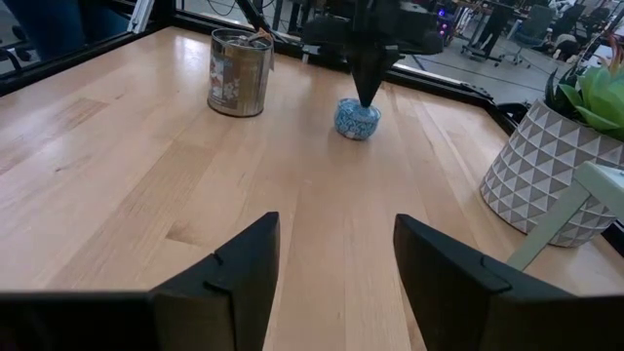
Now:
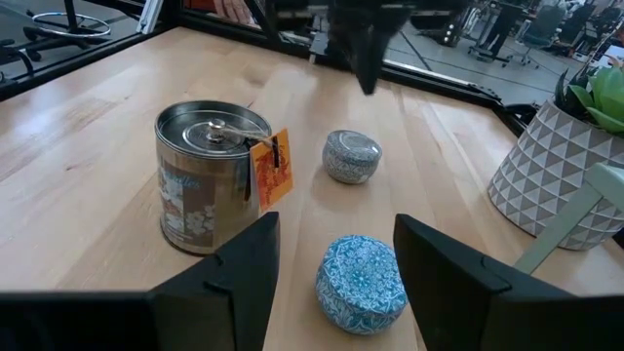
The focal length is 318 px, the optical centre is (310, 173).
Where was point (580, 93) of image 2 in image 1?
[569, 92]
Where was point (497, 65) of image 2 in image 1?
[490, 65]
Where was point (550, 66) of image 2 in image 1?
[541, 65]
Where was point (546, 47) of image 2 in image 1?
[537, 46]
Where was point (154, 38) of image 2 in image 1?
[145, 37]
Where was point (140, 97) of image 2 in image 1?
[132, 97]
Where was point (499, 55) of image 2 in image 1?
[492, 54]
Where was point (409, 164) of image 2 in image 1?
[402, 163]
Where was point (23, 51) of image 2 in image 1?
[12, 50]
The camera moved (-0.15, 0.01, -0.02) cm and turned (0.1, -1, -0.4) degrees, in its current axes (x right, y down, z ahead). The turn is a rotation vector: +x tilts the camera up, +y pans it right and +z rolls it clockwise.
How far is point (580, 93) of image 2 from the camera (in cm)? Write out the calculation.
In image 1: (569, 92)
Lens distortion: small
With the camera's turn undone = (569, 92) rotated by (-0.1, 1, 0.4) degrees = (579, 93)
Parallax in x = 579 - 580 = -1 px, too small to triangulate
Depth by eye ≈ 30.0 cm
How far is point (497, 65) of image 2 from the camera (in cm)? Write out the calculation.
In image 1: (490, 65)
Lens distortion: small
With the camera's turn undone = (490, 65) rotated by (-0.1, 1, 0.4) degrees = (498, 66)
Parallax in x = 498 - 497 = 1 px, too small to triangulate
Depth by eye ≈ 473.7 cm
